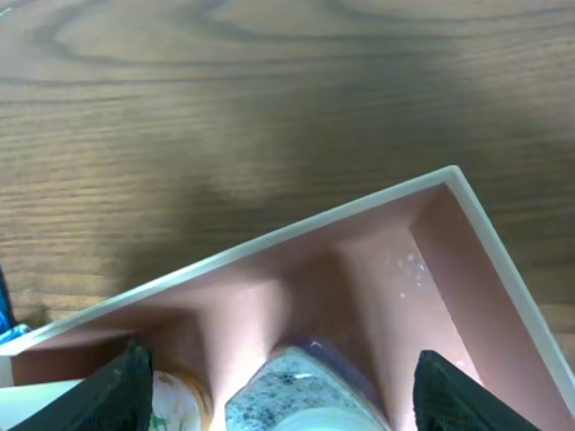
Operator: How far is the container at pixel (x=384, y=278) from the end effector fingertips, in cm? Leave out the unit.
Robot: 15.1
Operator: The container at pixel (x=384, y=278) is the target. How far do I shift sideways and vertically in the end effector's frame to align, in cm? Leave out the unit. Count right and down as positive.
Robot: [5.6, 5.0]
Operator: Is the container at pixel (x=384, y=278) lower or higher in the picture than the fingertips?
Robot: higher
